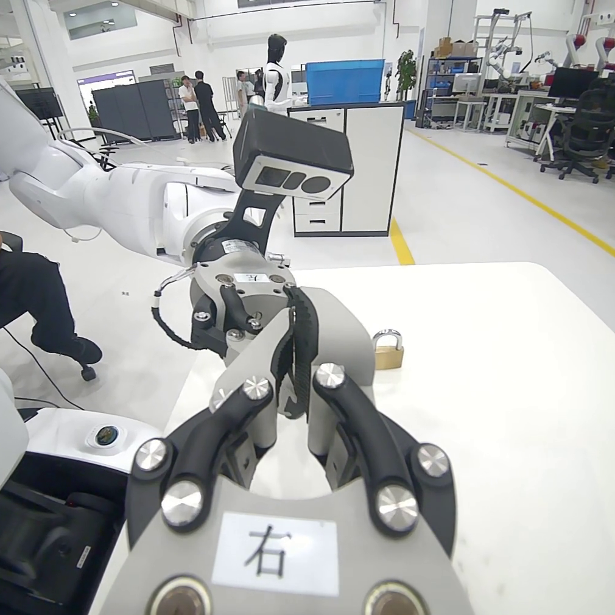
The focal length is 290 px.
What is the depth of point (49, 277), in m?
1.076
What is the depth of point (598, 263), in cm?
183.7
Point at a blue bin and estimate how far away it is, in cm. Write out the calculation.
Pixel: (341, 81)
Edges: (307, 83), (381, 80)
Apparent size = sqrt((381 - 307)^2 + (83 - 80)^2) = 74 px
Actual size ≈ 48.5 cm
Depth = focal length * actual size / apparent size = 290 * 48.5 / 74 = 190.1 cm
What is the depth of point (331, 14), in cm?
504.5
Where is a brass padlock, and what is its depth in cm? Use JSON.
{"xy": [387, 355], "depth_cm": 36.1}
